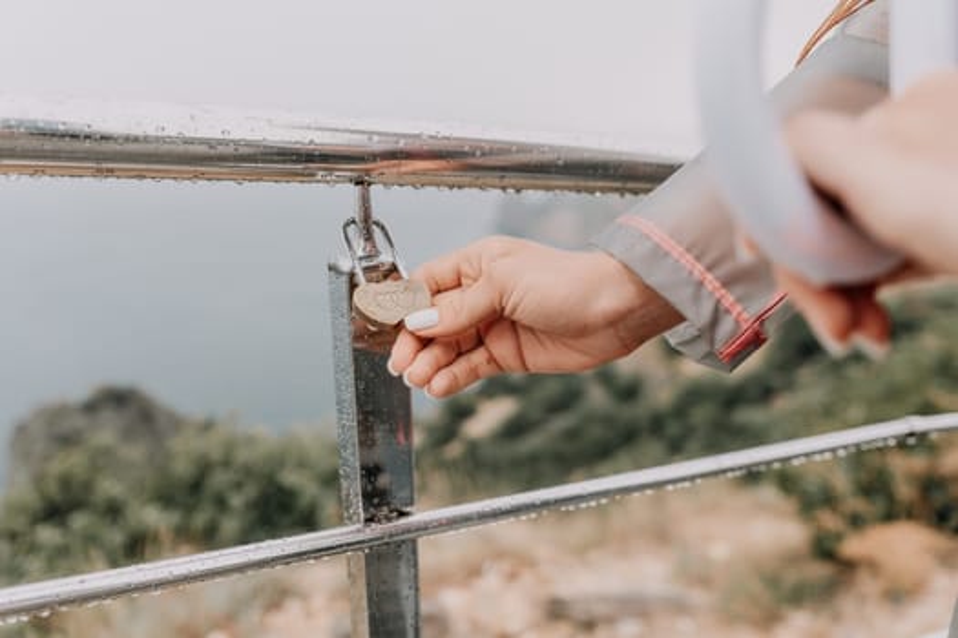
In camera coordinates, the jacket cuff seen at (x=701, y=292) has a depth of 99 centimeters.
